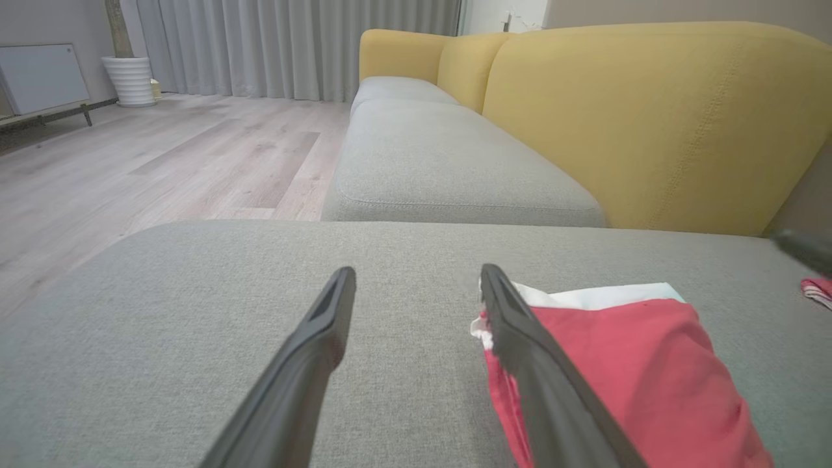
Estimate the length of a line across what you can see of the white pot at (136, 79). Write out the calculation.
Real span ≈ 28.2 cm
Opposite edges: (113, 83), (151, 77)
Apparent span = √((151 − 113)² + (83 − 77)²) = 38 px
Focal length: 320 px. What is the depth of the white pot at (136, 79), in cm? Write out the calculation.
Depth = focal length × real span ÷ apparent span = 320 × 28.2 ÷ 38 = 237.5 cm
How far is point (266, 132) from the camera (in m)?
2.131
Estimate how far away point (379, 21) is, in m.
3.076
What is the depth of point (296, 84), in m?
3.285
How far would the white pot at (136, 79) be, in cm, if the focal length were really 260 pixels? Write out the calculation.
Depth = focal length × real span ÷ apparent span = 260 × 28.2 ÷ 38 = 192.9 cm
